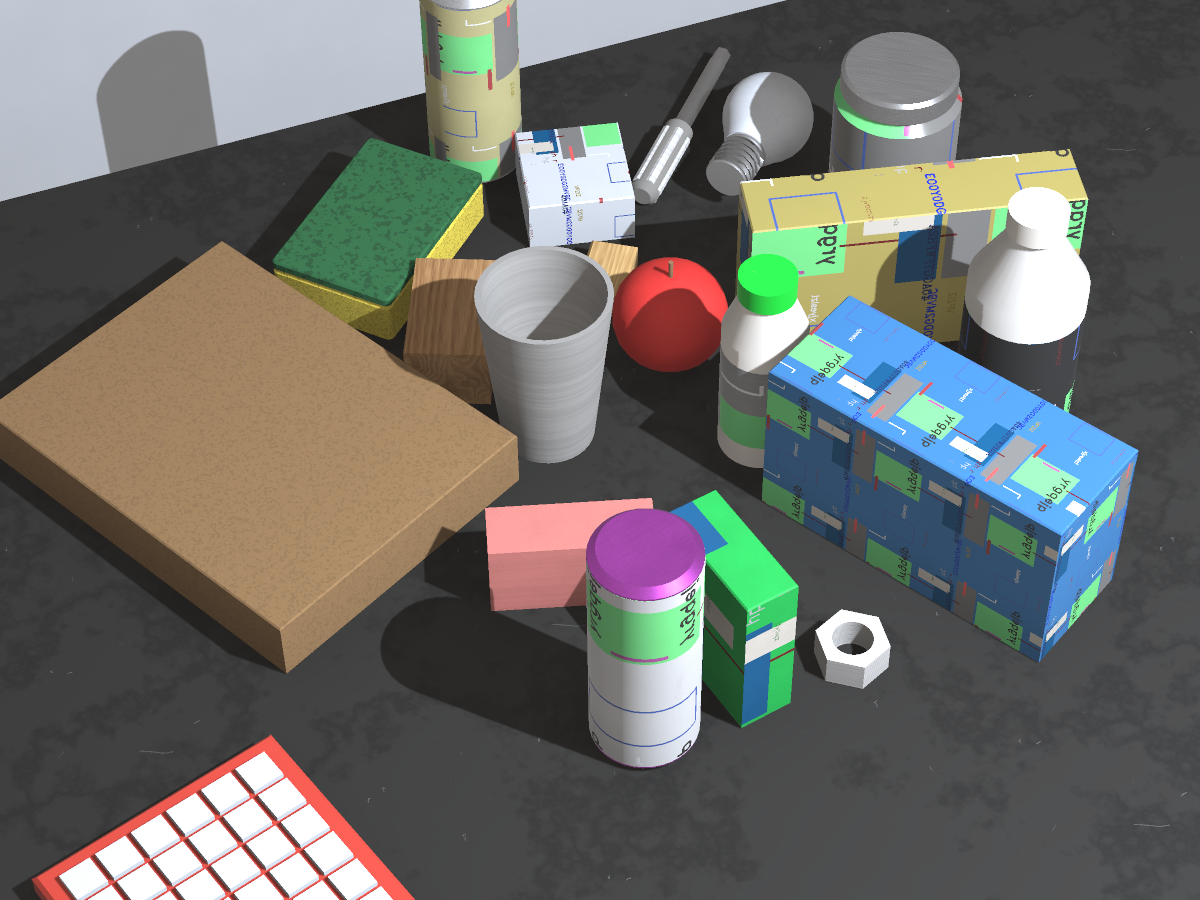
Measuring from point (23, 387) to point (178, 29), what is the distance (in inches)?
18.85

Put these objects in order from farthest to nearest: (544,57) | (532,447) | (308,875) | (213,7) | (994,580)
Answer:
(544,57), (213,7), (532,447), (994,580), (308,875)

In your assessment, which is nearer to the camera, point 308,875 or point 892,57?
point 308,875

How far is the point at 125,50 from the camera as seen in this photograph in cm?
184.9

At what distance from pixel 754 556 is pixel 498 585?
0.146 meters

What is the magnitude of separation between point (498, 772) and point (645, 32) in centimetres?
82.7

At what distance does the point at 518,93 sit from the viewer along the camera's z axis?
61.68 inches

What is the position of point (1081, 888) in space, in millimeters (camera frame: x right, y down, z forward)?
(220, 200, 1276)

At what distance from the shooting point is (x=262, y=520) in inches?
54.38

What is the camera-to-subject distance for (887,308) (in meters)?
1.482

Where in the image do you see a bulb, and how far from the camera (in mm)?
[759, 128], 1565 mm

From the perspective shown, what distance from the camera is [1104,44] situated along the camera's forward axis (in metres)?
1.673

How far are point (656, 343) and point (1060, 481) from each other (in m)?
0.248

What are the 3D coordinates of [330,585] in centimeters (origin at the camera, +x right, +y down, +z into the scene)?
(-13.0, 6.6, 135.3)

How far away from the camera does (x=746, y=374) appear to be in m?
1.400

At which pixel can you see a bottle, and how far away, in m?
(755, 351), 1.387 m

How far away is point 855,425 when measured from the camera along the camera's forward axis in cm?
134.2

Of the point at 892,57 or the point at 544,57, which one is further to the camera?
the point at 544,57

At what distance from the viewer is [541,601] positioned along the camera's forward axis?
1.384 m
